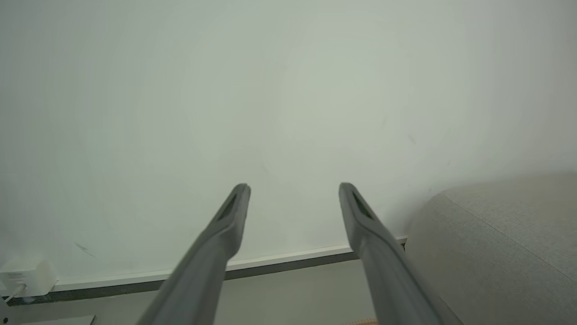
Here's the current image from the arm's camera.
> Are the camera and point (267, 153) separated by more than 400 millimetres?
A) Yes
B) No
A) Yes
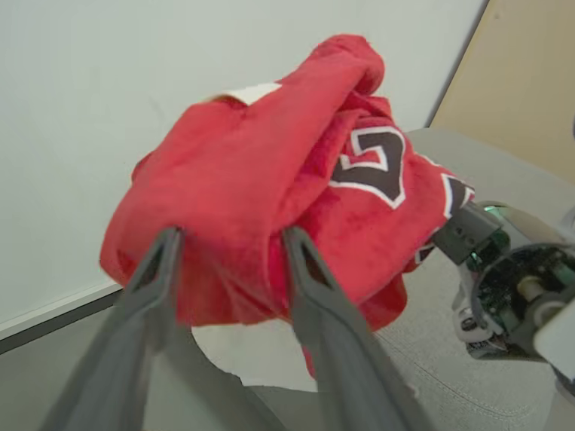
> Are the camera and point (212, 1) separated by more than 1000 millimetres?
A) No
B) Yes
A) No
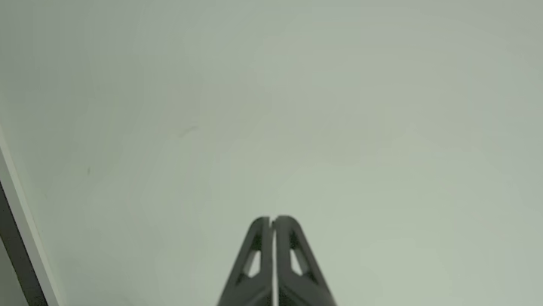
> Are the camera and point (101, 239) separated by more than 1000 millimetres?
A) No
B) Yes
A) No
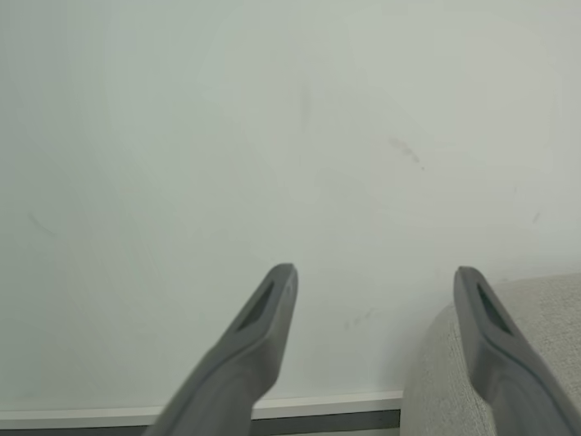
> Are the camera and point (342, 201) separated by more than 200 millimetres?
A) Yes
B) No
A) Yes
